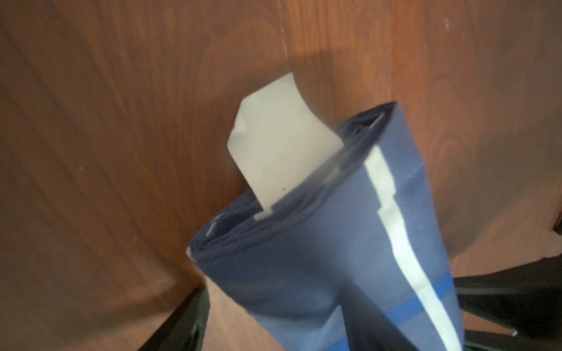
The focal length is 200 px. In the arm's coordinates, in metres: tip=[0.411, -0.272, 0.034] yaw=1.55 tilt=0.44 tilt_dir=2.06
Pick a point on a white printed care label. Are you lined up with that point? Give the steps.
White printed care label: pixel (282, 143)
Where the gripper would land: (267, 265)
Gap right in the picture ≈ 0.007 m
Gap up in the picture ≈ 0.063 m
Picture right, in the arm's axes = (cos(yaw), sin(yaw)) = (cos(1.55), sin(1.55)) = (0.021, 1.000)
Picture up, in the arm's axes = (-sin(yaw), cos(yaw)) = (-1.000, 0.021)
Move = gap right · picture right + gap up · picture up = 0.007 · (0.021, 1.000) + 0.063 · (-1.000, 0.021) = (-0.063, 0.008) m
Goal = tip + move = (0.411, -0.272) + (-0.063, 0.008) = (0.348, -0.264) m
Length of the move = √((-0.063)² + 0.008²) = 0.064 m
Lined up (within 0.02 m)? 0.064 ≥ 0.02, so no
